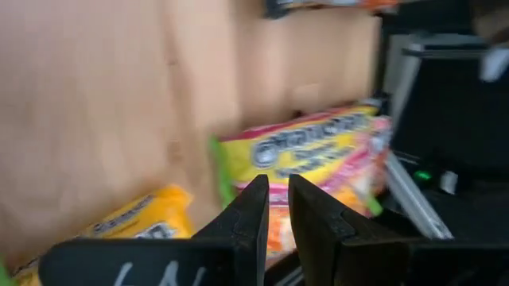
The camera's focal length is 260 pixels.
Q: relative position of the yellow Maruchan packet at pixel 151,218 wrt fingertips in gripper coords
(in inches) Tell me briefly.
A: Go 2.7 in left, 1.2 in down and 0.9 in forward.
